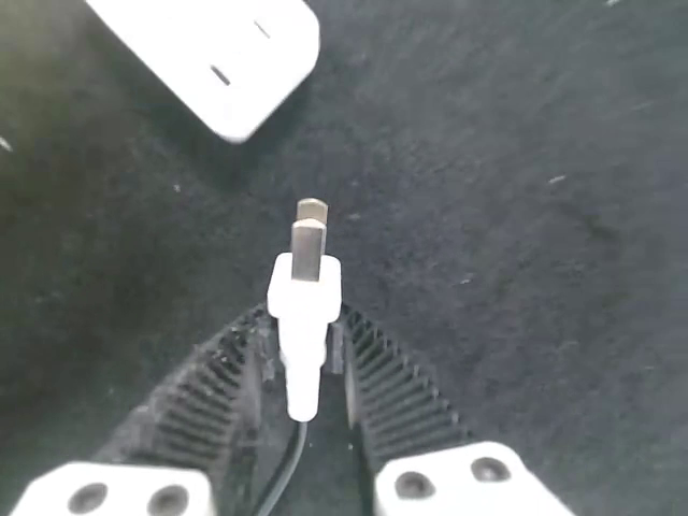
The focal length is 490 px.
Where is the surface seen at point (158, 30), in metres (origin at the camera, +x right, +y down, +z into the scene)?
(-0.036, -0.044, 0.099)

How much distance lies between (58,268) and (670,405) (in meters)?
0.180

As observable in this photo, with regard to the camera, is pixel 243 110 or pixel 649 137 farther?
pixel 649 137

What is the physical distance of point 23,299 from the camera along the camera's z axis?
0.414 ft

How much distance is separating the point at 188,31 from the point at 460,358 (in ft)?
0.353

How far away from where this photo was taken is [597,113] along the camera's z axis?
131mm

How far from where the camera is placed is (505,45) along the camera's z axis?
0.126 m

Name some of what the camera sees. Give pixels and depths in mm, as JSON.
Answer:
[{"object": "socket", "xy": [220, 55], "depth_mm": 99}, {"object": "plug", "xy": [306, 282], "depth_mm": 108}]

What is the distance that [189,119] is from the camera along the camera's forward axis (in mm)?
123

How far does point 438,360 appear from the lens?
13.9cm

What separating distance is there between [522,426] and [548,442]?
0.010 meters

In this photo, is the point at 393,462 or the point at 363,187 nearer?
the point at 393,462

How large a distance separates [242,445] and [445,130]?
0.296 ft

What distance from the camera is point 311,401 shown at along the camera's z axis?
0.395ft

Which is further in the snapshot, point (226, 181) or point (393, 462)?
point (226, 181)

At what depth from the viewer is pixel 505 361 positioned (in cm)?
14.1

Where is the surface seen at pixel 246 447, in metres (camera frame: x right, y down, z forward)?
(-0.017, 0.036, 0.089)

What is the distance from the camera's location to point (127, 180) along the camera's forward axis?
12.4 cm
